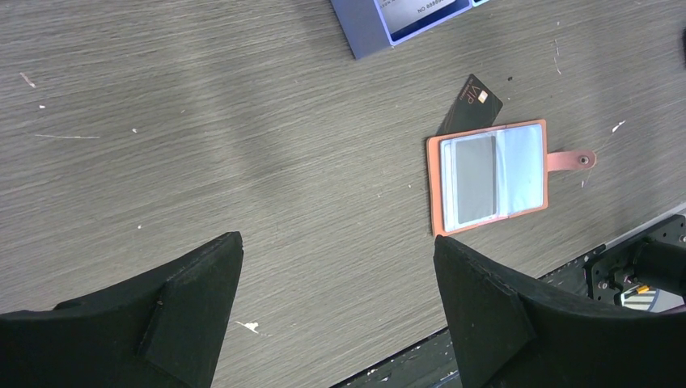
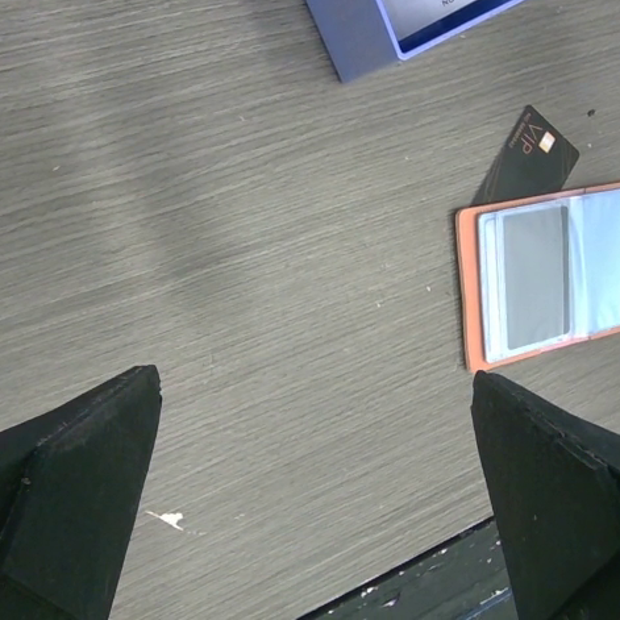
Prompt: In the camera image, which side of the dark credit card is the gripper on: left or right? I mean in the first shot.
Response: left

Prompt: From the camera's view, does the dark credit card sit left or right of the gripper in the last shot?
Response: right

